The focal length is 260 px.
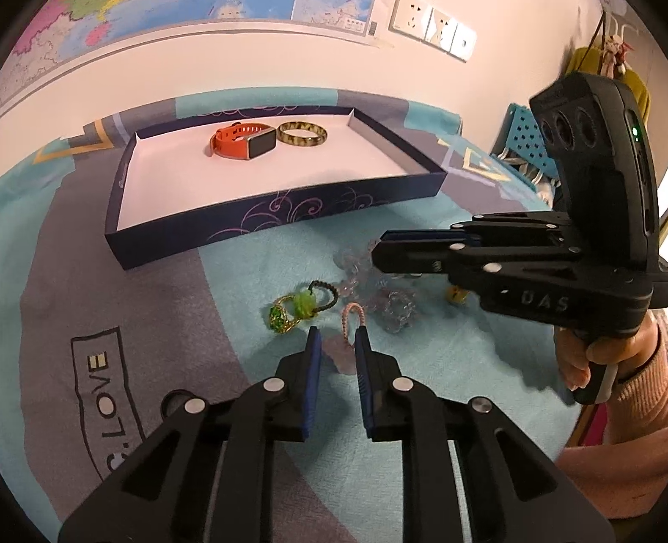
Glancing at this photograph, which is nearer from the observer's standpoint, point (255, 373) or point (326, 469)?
point (326, 469)

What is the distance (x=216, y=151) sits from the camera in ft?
0.73

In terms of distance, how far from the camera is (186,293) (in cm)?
13.4

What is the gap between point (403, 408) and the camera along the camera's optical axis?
0.07 m

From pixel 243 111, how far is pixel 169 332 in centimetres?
26.3

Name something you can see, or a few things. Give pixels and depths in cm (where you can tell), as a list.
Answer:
- orange smartwatch (243, 142): 21.2 cm
- clear bead bracelet (377, 292)
- mottled bangle (303, 135)
- dark blue tray (267, 218): 17.0 cm

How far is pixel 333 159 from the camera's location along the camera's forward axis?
0.851 feet

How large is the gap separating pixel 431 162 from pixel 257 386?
0.27 meters

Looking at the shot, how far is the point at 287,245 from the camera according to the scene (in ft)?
0.57

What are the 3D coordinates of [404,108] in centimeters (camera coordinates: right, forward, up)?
(14.1, 43.4, 32.5)

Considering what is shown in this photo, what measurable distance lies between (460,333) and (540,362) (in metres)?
0.08

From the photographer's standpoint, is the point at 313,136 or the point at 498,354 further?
the point at 313,136

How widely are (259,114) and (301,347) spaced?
0.28 metres

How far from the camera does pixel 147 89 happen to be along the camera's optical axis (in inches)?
8.38

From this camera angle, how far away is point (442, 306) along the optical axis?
0.543 ft

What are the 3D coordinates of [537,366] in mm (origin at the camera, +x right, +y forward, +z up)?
(154, 143, -73)

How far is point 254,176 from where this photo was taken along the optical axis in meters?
0.21

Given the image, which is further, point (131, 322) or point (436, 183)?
point (436, 183)
